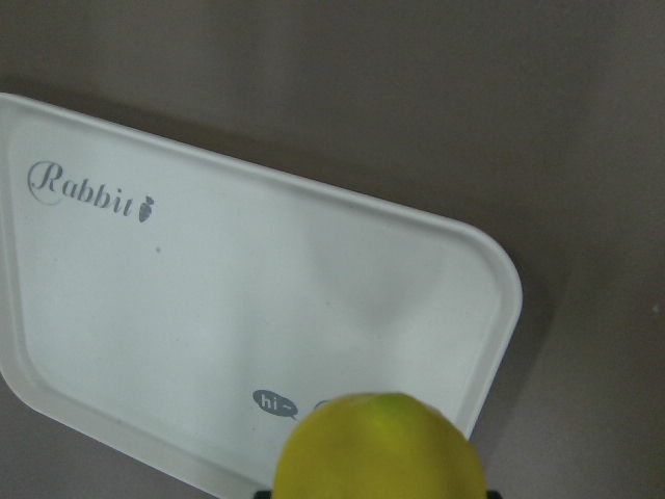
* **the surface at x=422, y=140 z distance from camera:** 20cm
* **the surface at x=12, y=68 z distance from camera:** 26cm
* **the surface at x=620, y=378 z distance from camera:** 21cm
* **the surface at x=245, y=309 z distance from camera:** 26cm
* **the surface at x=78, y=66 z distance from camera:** 24cm
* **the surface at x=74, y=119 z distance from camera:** 24cm
